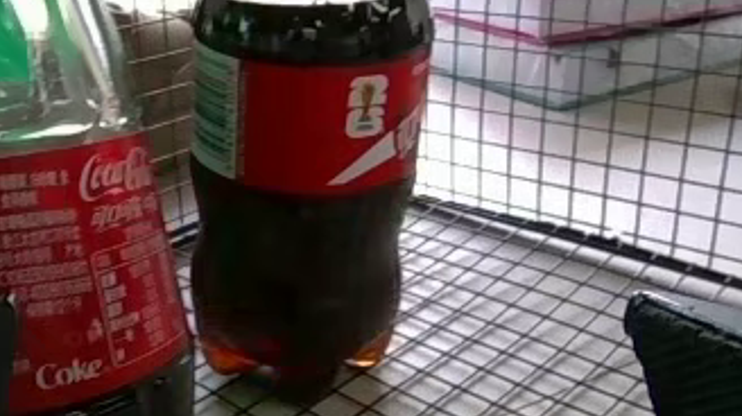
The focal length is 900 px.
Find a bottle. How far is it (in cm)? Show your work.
Location: (313, 32)
Endpoints: (194, 79), (425, 83)
Span in the image = sqrt((425 - 194)^2 + (83 - 79)^2) = 231 px
Physical span: about 5.6 cm
Depth = focal length * physical span / span in the image = 900 * 5.6 / 231 = 21.8 cm
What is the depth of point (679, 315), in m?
0.090
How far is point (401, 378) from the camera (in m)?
0.261
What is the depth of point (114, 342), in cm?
11.4
